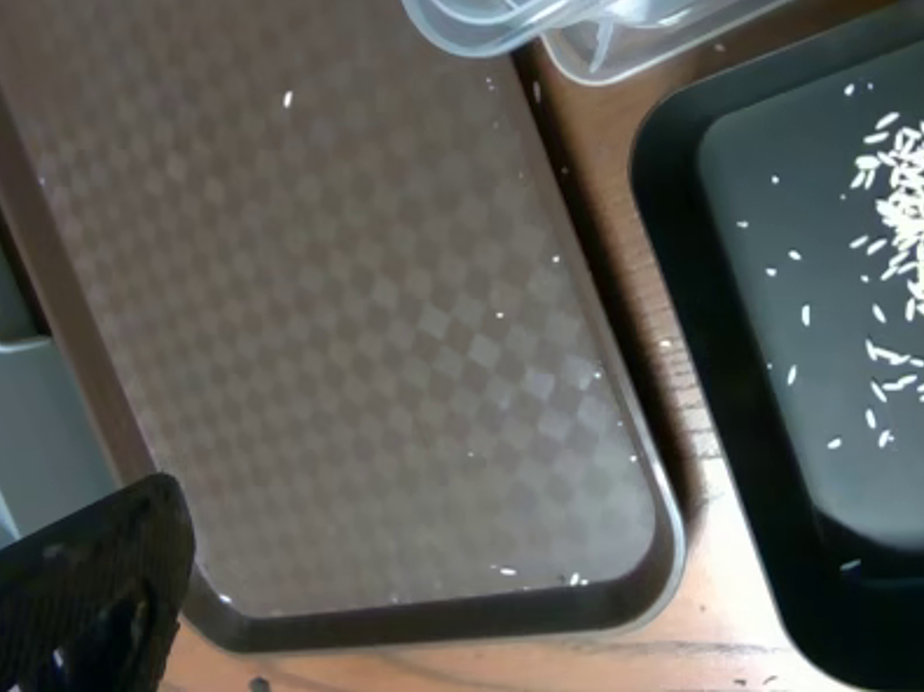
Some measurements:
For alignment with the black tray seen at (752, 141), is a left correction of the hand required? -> no
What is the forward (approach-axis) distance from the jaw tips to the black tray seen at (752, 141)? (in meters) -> about 0.161 meters
